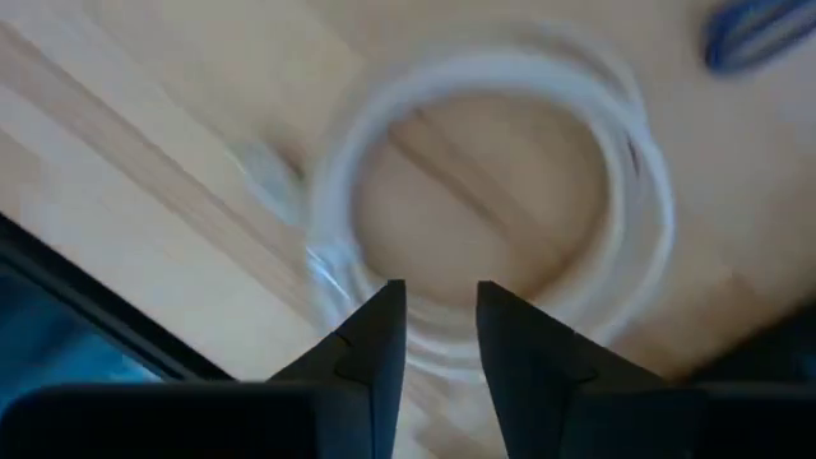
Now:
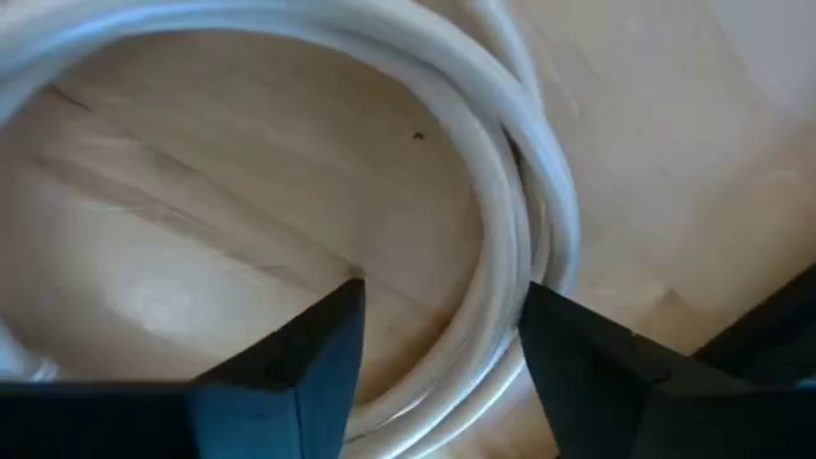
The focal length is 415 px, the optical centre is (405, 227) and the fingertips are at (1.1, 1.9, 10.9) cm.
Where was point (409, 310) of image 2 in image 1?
[550, 247]
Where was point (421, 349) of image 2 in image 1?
[546, 280]
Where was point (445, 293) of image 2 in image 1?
[575, 239]
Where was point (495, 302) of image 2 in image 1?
[602, 261]
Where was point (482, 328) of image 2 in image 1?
[589, 278]
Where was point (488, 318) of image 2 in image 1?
[595, 272]
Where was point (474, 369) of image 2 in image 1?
[577, 301]
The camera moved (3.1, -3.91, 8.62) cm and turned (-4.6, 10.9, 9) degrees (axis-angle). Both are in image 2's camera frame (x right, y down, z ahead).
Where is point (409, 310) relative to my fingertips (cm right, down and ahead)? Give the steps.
Match in image 1: (550, 247)
Lens distortion: small
With the camera's turn undone = (550, 247) rotated by (4.6, -10.9, -9) degrees = (465, 198)
Shift in y = 198 - 310 = -112 px
Pixels from centre = 198 - 227 = -29 px
Depth = (focal length * move down - pixels from centre * move ahead) / shift = (415 * (-3.91) - (-29) * 8.62) / (-112) = (-1622.65 - (-249.98)) / (-112) = -1372.67 / (-112) = 12.3 cm
Right of the camera = (x - centre x) * depth / focal length = (409 - 405) * 12.3 / 415 = 0.1 cm
Down from the camera = (y - centre y) * depth / focal length = (310 - 227) * 12.3 / 415 = 2.5 cm
From the fingertips = (right, down, depth) - fingertips = (0.1, 2.5, 12.3) - (1.1, 1.9, 10.9) = (-1.0, 0.6, 1.4) cm
Is that point where the fingertips would close? maybe
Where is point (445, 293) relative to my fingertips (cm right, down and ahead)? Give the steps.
Match in image 1: (575, 239)
Lens distortion: small
With the camera's turn undone = (575, 239) rotated by (4.6, -10.9, -9) degrees = (486, 187)
Shift in y = 187 - 293 = -106 px
Pixels from centre = 187 - 227 = -40 px
Depth = (focal length * move down - pixels from centre * move ahead) / shift = (415 * (-3.91) - (-40) * 8.62) / (-106) = (-1622.65 - (-344.8)) / (-106) = -1277.85 / (-106) = 12.1 cm
Right of the camera = (x - centre x) * depth / focal length = (445 - 405) * 12.1 / 415 = 1.2 cm
Down from the camera = (y - centre y) * depth / focal length = (293 - 227) * 12.1 / 415 = 1.9 cm
From the fingertips = (right, down, depth) - fingertips = (1.2, 1.9, 12.1) - (1.1, 1.9, 10.9) = (0.1, 0.0, 1.2) cm
Is that point where the fingertips would close? maybe
